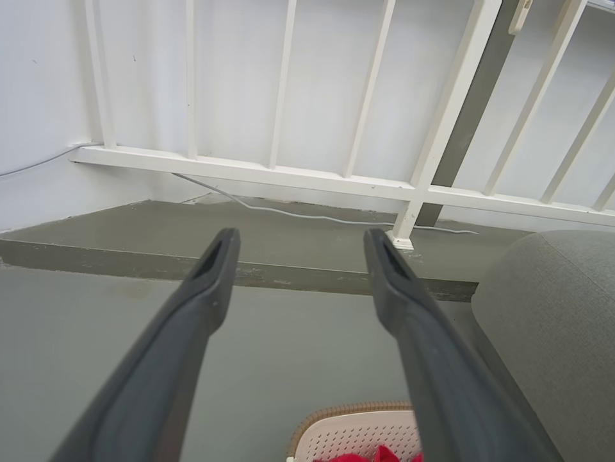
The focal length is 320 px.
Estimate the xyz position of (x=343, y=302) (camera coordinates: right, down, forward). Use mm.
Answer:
(89, 175, 786)

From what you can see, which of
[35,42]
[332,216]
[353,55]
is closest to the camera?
[35,42]

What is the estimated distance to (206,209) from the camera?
90.8cm

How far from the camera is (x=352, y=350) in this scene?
676mm

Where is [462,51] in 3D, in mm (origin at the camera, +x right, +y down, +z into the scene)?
(333, -387, 669)

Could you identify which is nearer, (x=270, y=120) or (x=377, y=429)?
(x=377, y=429)

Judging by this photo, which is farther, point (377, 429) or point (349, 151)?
point (349, 151)

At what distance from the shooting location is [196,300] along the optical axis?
0.077 metres

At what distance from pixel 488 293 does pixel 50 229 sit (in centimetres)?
98.3

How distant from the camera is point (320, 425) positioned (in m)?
0.412

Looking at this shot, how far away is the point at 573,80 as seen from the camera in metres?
0.866

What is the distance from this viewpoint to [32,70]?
550mm

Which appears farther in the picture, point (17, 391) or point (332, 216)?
point (332, 216)

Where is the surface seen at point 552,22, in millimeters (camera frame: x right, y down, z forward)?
(656, -557, 818)

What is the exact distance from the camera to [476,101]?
896 millimetres

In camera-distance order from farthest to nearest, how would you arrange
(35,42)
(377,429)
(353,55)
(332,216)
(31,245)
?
(332,216) → (353,55) → (31,245) → (35,42) → (377,429)

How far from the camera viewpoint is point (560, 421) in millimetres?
467

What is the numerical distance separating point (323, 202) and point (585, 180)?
0.812 metres

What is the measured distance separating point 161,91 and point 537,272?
2.951ft

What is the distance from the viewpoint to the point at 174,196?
91.7 centimetres

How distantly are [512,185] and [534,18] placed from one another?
475 mm

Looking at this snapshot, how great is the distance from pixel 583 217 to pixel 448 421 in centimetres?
114.7

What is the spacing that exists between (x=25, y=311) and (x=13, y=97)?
0.426 metres
